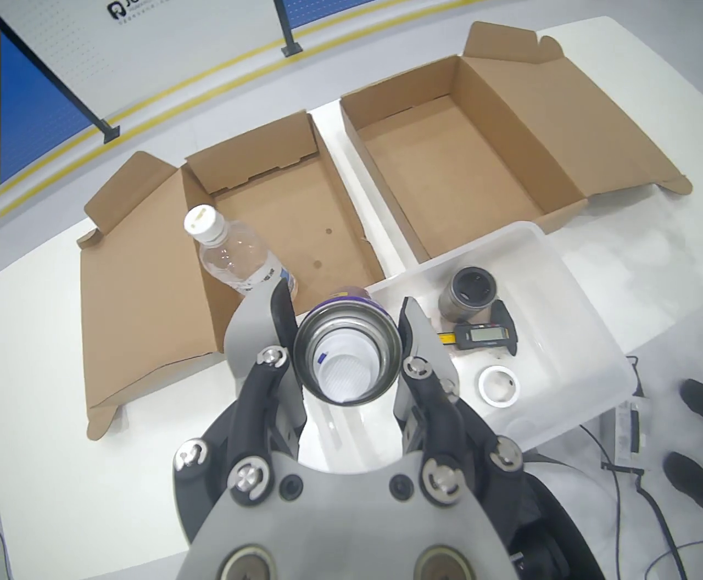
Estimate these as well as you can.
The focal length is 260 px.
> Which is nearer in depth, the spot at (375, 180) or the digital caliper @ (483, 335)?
the digital caliper @ (483, 335)
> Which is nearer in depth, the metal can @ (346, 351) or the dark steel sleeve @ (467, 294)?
the metal can
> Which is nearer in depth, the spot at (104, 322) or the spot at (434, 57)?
the spot at (104, 322)
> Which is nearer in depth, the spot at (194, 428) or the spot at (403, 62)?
the spot at (194, 428)
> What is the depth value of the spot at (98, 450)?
35.8cm
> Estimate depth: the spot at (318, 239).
40.7cm
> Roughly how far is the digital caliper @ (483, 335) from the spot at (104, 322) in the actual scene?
55.8cm
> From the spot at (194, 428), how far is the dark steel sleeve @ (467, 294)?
39.8cm
